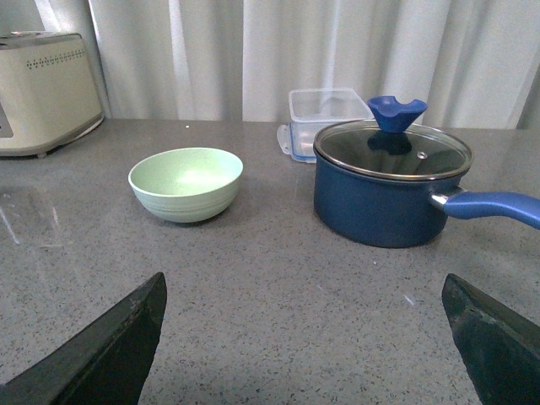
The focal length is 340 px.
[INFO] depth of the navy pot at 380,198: 0.326 m
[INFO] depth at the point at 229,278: 0.320 m
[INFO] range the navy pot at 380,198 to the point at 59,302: 0.310 m
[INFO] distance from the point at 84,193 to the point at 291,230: 0.299 m
